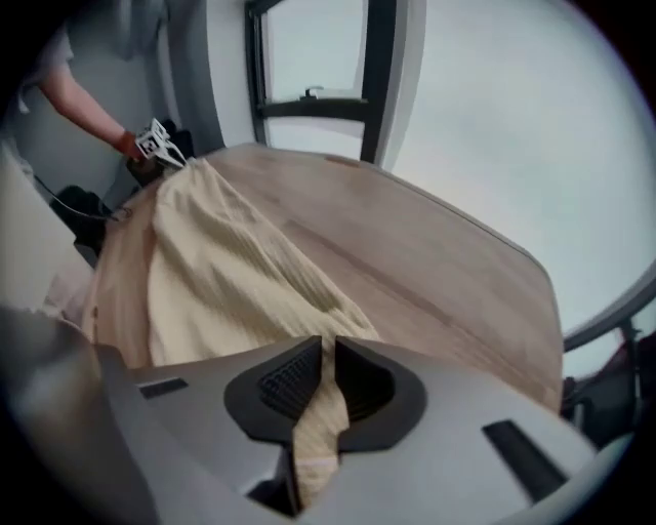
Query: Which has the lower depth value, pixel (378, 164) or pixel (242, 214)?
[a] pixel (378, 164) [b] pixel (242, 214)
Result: b
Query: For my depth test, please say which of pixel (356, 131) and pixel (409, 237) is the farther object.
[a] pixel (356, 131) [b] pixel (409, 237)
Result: a
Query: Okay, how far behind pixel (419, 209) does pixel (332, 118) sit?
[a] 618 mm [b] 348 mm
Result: b
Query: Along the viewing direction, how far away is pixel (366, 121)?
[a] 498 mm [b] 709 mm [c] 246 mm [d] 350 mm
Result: a
